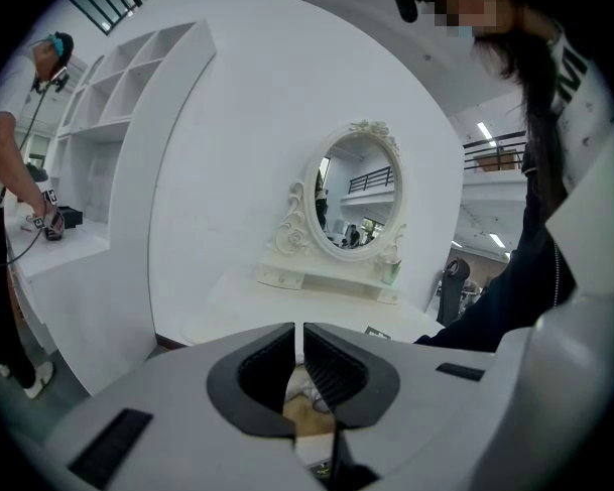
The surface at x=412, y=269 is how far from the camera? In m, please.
0.811 m
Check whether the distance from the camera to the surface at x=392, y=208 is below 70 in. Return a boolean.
true
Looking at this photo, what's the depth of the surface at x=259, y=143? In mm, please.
553 mm
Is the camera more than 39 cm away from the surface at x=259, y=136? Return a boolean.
true
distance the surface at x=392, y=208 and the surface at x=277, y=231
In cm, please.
58.7 cm
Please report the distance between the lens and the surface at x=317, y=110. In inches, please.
21.7 in
